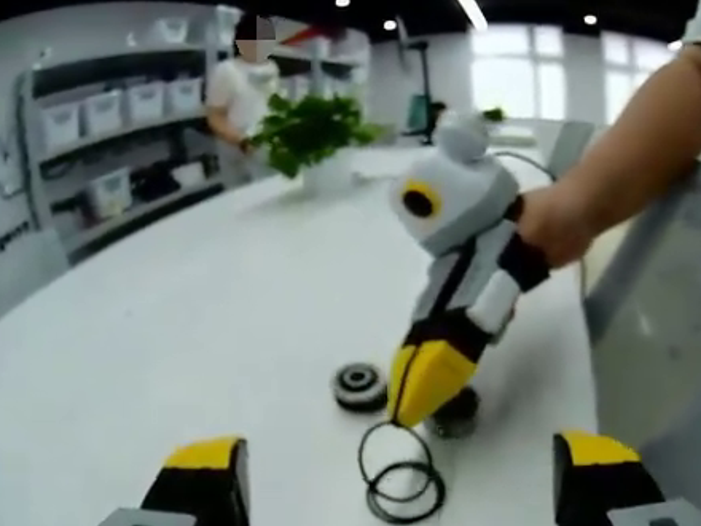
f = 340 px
Find the depth of the person at pixel <247, 69>.
approximately 1.496 metres
How far is the spot at <349, 8> from where the picture was taken?
approximately 4.250 metres
how far the person at pixel <247, 69> from the spot at <618, 319>
approximately 1.825 metres
